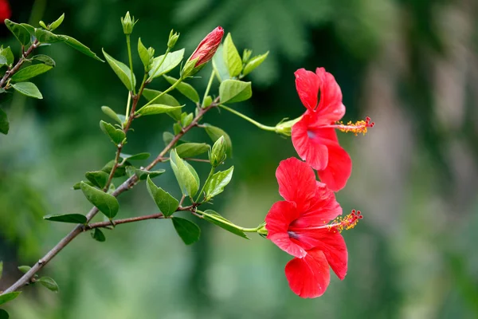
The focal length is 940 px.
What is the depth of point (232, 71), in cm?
78.0
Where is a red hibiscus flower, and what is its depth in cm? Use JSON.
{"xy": [308, 228], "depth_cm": 73.4}
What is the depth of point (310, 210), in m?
0.734
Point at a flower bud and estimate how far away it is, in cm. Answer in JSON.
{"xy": [203, 53], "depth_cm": 70.6}
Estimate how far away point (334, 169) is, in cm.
78.7
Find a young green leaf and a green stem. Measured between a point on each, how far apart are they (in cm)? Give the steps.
Young green leaf: at (223, 222), depth ≈ 67.8 cm
Green stem: at (131, 62), depth ≈ 67.6 cm
Difference in the image plane ≈ 13.3 cm
Depth difference = 67.8 - 67.6 = 0.2 cm
Total distance = √(difference in the image plane² + depth difference²) = √(13.3² + 0.2²) = 13.3 cm
